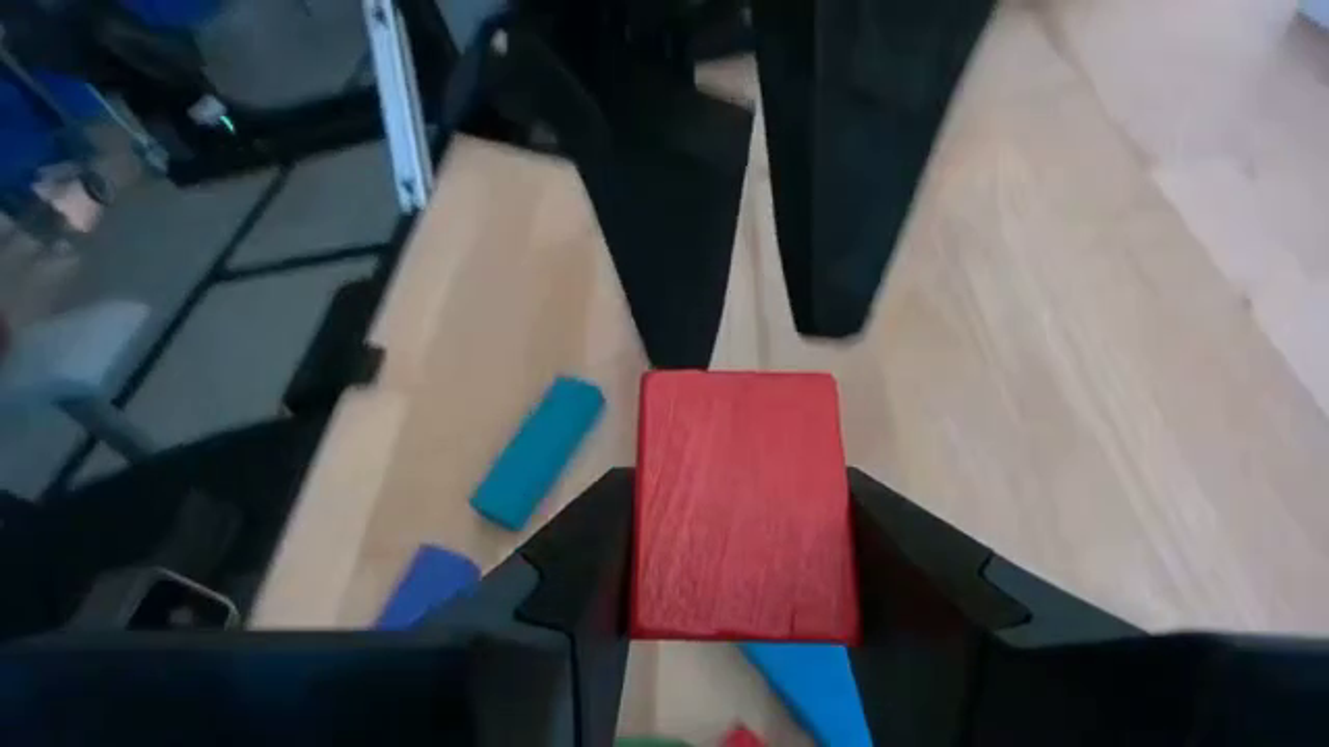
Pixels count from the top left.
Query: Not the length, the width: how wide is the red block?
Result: 29 mm
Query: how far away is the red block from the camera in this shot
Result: 89 mm
